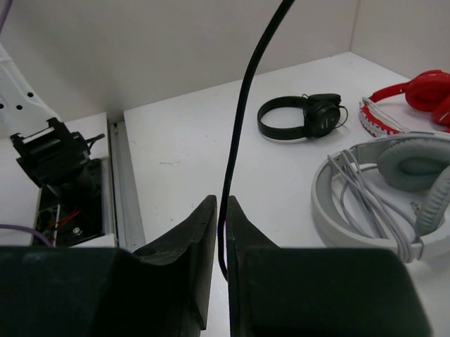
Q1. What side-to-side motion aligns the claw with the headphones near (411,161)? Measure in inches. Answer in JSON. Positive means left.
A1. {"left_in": -10.3}

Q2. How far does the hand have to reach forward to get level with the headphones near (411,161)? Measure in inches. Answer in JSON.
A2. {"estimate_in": 7.0}

